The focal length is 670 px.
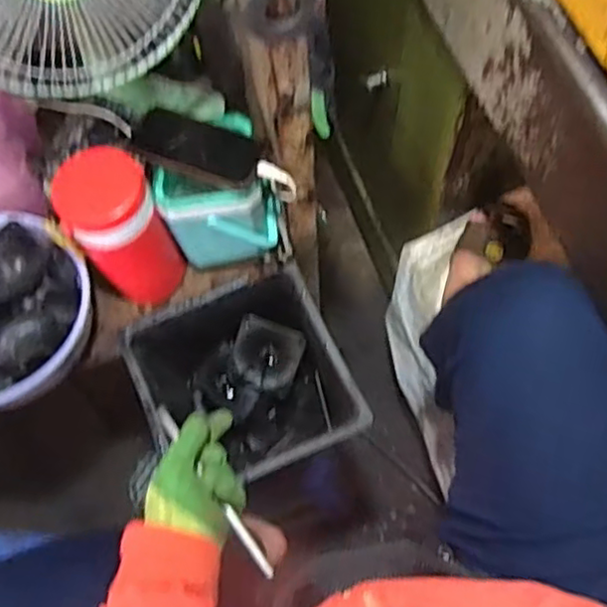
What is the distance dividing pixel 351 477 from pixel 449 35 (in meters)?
0.688

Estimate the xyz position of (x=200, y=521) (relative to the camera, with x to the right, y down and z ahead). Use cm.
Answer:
(-8.5, 18.1, 54.4)

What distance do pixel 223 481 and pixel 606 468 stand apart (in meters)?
0.311

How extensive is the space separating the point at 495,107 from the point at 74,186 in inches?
18.25

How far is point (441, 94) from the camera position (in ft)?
2.767

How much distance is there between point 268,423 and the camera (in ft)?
3.156

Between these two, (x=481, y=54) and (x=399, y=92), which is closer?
(x=481, y=54)

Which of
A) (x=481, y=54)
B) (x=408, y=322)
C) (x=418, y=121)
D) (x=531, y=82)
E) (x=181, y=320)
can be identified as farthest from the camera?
(x=408, y=322)

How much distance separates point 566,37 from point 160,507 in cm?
51.1

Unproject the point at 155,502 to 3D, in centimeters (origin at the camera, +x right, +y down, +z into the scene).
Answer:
(-12.2, 16.7, 54.8)

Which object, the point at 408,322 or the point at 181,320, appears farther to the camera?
the point at 408,322

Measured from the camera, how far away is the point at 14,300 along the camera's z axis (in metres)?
0.857

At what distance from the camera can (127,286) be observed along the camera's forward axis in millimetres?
892

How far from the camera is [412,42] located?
879 mm

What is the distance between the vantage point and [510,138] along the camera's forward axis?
66.1 centimetres

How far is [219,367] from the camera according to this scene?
2.965 feet

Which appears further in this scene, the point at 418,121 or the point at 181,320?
the point at 418,121

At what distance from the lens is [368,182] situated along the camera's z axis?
1271mm

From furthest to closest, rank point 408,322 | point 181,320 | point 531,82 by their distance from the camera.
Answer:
point 408,322 > point 181,320 > point 531,82

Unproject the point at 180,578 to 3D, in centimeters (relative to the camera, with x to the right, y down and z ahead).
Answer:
(-9.3, 21.0, 49.8)

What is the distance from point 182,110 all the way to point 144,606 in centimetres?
69.5

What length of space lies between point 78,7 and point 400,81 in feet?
1.490

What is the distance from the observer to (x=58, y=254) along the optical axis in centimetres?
89.7
